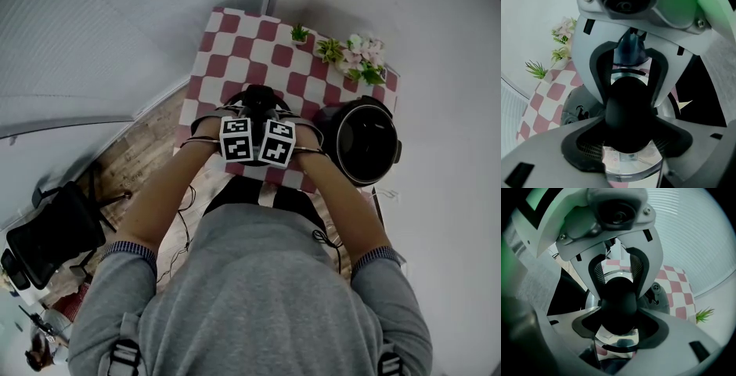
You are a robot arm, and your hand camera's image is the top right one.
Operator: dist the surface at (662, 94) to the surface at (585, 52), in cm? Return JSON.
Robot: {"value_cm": 11.3}
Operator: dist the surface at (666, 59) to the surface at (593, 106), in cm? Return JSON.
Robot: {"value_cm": 11.7}
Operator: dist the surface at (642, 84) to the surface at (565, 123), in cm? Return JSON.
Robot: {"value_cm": 12.5}
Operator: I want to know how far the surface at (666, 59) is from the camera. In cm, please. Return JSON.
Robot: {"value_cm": 6.3}
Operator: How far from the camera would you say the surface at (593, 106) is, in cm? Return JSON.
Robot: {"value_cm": 11.8}
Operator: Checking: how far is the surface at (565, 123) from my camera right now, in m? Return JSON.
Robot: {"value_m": 0.101}
